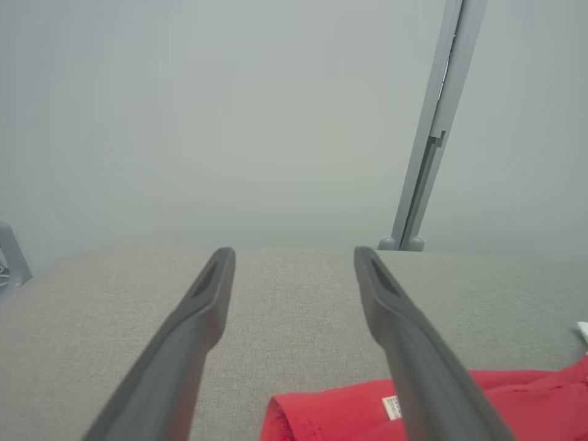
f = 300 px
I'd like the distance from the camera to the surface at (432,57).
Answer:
Roughly 0.562 metres from the viewpoint.
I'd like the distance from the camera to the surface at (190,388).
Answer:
Roughly 0.066 metres from the viewpoint.
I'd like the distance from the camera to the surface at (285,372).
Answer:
Roughly 0.239 metres from the viewpoint.
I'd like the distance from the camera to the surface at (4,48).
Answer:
Roughly 0.545 metres from the viewpoint.
